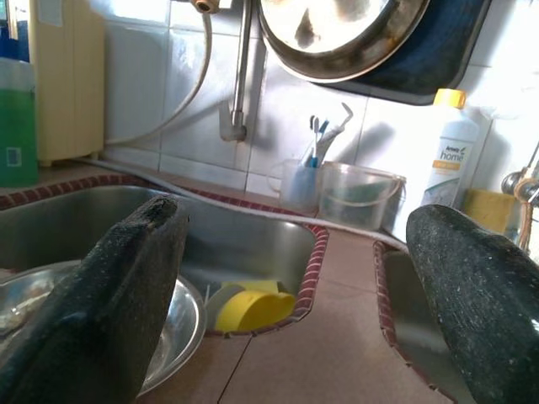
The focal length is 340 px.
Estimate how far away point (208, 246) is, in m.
0.612
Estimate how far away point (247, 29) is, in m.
0.574
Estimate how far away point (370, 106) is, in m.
0.578
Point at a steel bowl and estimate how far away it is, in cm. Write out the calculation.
Location: (326, 41)
Endpoints: (264, 41), (404, 41)
Size in the image = 404 - 264 = 140 px
Real size ≈ 22.3 cm
Depth = focal length · real size / size in the image = 340 · 22.3 / 140 = 54.2 cm
